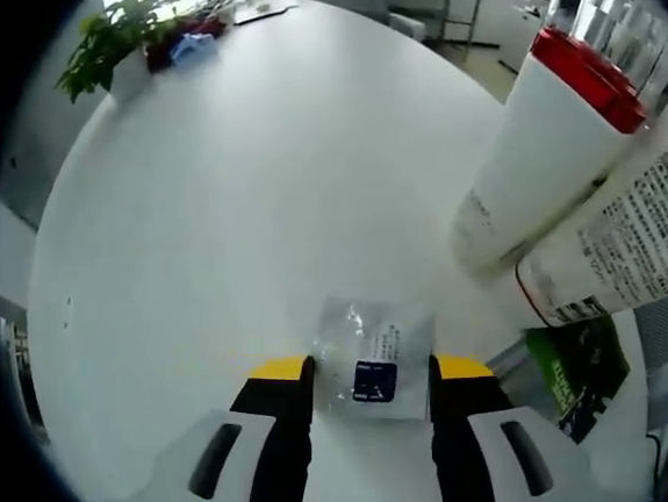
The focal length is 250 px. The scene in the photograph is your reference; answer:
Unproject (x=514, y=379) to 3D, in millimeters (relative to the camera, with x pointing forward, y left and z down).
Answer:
(102, -104, 78)

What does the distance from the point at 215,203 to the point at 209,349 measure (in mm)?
108

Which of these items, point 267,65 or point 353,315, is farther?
point 267,65

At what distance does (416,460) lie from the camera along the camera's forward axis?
96 millimetres

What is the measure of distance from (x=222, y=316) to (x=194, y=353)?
3.6cm

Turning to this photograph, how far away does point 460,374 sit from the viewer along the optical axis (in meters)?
0.081

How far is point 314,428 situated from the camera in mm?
112

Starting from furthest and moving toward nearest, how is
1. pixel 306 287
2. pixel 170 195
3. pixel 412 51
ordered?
pixel 412 51 → pixel 170 195 → pixel 306 287

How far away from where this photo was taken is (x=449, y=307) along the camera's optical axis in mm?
127

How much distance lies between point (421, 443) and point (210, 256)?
179 mm

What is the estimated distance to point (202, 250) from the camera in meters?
0.163

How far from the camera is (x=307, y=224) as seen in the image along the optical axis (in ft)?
0.517

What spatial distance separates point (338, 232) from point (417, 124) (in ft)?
0.397

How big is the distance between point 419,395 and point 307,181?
0.155m

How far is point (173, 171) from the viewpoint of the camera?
0.204 metres

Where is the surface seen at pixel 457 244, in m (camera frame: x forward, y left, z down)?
(0.130, -0.071, -0.004)

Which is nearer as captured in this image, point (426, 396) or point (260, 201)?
point (426, 396)

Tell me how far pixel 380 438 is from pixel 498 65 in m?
2.507

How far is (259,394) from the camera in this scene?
0.245 ft

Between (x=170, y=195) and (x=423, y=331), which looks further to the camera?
(x=170, y=195)

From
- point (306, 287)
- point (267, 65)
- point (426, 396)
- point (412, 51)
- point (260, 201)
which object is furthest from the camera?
point (267, 65)

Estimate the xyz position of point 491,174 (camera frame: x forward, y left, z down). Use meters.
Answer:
(0.077, -0.060, -0.030)

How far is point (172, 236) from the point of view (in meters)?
0.173
